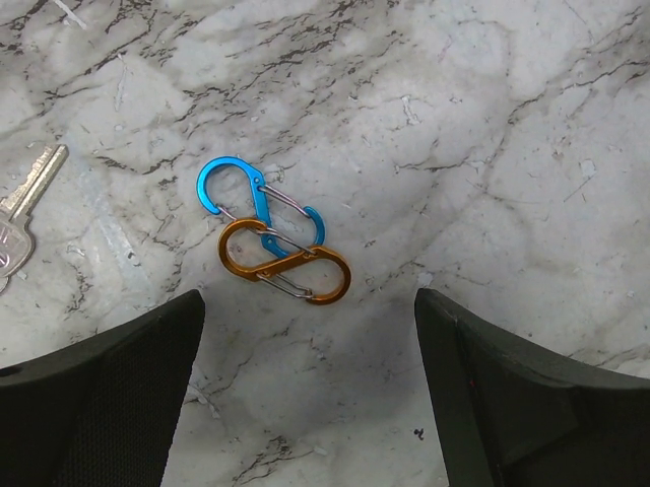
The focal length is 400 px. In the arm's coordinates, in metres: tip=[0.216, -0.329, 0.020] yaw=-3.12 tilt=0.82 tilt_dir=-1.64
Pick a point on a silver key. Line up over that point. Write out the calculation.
Silver key: at (16, 240)
Going straight down, the gripper lands at: (308, 295)
Error right in the picture ≈ -0.106 m
Error up in the picture ≈ 0.022 m
Picture right, in the arm's axes = (cos(yaw), sin(yaw)) = (cos(-3.12), sin(-3.12)) = (-1.000, -0.022)
Picture up, in the arm's axes = (-sin(yaw), cos(yaw)) = (0.022, -1.000)
Move = error right * picture right + error up * picture up = -0.106 * (-1.000, -0.022) + 0.022 * (0.022, -1.000) = (0.106, -0.020) m
Goal = tip + move = (0.216, -0.329) + (0.106, -0.020) = (0.322, -0.349) m
Length of the move = sqrt(0.106^2 + (-0.020)^2) = 0.108 m
Lined up before the move (within 0.02 m)? 0.108 >= 0.02, so no
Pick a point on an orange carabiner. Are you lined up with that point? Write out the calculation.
Orange carabiner: at (271, 269)
Going straight down, the gripper lands at: (308, 295)
Error right in the picture ≈ -0.014 m
Error up in the picture ≈ 0.010 m
Picture right, in the arm's axes = (cos(yaw), sin(yaw)) = (cos(-3.12), sin(-3.12)) = (-1.000, -0.022)
Picture up, in the arm's axes = (-sin(yaw), cos(yaw)) = (0.022, -1.000)
Move = error right * picture right + error up * picture up = -0.014 * (-1.000, -0.022) + 0.010 * (0.022, -1.000) = (0.014, -0.010) m
Goal = tip + move = (0.216, -0.329) + (0.014, -0.010) = (0.230, -0.339) m
Length of the move = sqrt(0.014^2 + (-0.010)^2) = 0.017 m
Lined up (within 0.02 m)? 0.017 < 0.02, so yes
